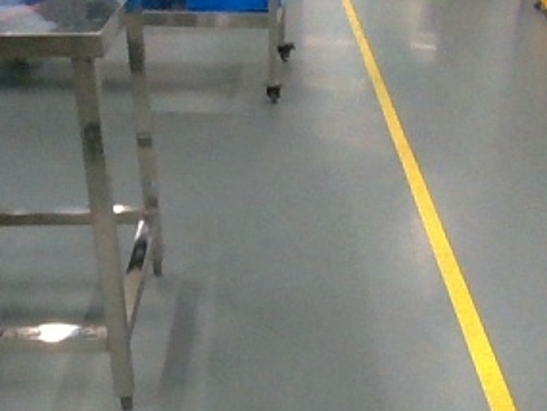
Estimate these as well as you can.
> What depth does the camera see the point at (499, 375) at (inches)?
It's about 67.4 inches away.
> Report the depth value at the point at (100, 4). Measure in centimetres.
It's roughly 146.8 centimetres from the lens.
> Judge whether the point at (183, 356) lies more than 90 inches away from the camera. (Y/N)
N
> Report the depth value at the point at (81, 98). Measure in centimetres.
Approximately 128.2 centimetres.
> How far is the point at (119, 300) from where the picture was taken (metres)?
Close to 1.474 metres.
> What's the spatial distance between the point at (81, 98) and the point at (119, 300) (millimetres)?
About 403 millimetres.
